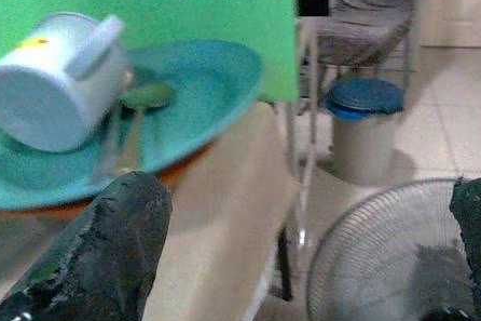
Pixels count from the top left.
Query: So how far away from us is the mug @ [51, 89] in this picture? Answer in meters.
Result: It's about 0.274 meters away.
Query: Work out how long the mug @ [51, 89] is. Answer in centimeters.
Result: I make the mug @ [51, 89] about 10.5 centimeters.
